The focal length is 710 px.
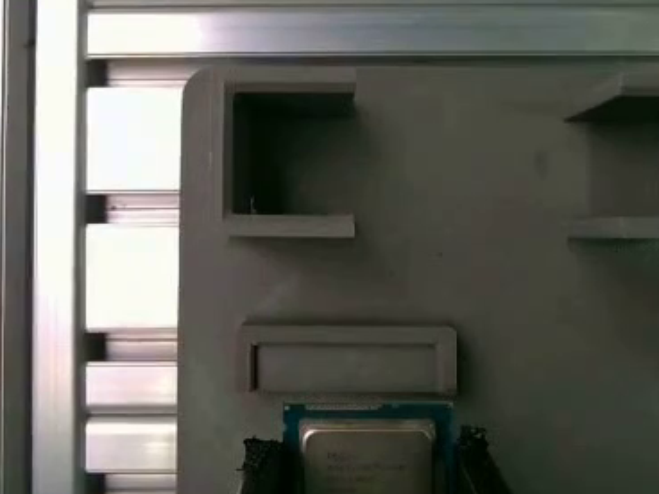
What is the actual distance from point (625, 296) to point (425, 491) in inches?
3.45

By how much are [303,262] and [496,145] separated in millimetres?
64

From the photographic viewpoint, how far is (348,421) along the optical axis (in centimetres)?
15.4

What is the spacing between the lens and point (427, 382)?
0.628 feet

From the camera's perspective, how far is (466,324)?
0.658 ft

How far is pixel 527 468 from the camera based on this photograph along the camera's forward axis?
0.662 feet

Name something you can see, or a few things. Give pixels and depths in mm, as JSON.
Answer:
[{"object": "cpu", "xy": [368, 489], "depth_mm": 153}]

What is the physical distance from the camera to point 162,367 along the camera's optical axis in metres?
0.207

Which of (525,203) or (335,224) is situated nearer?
(335,224)

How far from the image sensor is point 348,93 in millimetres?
164

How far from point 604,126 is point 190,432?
145mm

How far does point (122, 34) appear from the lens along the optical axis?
0.668ft

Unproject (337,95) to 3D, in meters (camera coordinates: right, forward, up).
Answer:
(0.002, 0.167, 0.036)

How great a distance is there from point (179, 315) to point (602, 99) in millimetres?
126

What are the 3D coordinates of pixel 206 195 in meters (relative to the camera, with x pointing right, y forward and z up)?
(-0.035, 0.200, 0.015)

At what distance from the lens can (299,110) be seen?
0.186 meters

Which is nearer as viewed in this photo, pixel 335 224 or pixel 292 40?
pixel 335 224
